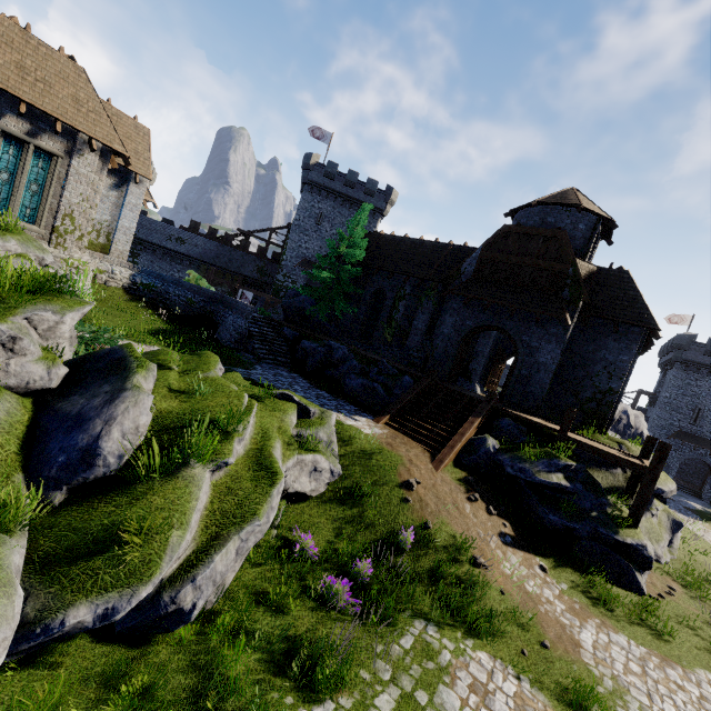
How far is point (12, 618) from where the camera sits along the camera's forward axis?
398 cm

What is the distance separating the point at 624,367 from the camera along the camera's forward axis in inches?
706

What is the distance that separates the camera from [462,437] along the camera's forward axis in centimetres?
1363

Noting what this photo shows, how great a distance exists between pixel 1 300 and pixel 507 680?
468 inches

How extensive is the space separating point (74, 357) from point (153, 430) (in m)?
2.97

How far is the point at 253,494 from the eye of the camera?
689 cm

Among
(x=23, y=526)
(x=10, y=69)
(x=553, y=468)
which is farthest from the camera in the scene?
(x=10, y=69)

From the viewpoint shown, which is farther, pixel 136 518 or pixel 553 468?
pixel 553 468

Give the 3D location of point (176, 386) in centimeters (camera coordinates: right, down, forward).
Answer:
(-441, 75, 873)

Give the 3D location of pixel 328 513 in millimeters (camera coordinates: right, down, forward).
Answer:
(-727, 4230, 9500)

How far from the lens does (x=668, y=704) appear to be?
7.46 meters

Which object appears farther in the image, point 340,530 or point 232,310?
point 232,310

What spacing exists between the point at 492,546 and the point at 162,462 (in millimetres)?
9388

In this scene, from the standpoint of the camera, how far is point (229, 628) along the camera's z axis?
226 inches

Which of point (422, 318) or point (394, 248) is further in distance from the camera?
point (394, 248)

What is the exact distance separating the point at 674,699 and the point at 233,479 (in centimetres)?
1058

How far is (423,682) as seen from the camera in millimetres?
6090

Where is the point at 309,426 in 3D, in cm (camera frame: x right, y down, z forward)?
(-139, 212, 1070)

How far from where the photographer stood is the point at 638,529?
41.8 feet

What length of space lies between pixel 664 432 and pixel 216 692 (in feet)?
172

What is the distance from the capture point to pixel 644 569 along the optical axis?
40.8ft

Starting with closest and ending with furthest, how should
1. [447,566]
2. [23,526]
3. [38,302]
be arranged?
[23,526], [38,302], [447,566]

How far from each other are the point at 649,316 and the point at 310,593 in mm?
19710
